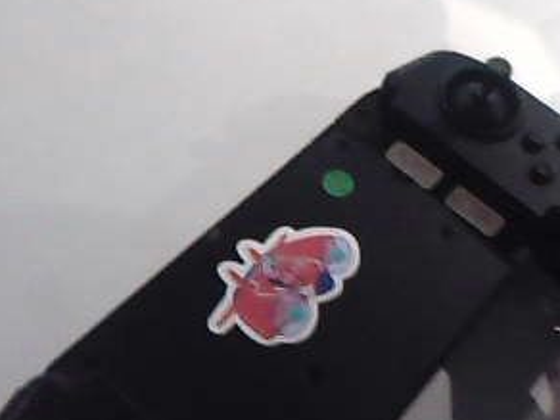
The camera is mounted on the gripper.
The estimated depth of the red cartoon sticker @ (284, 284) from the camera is 26.5 cm.
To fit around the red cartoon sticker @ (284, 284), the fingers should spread 3.8 cm.
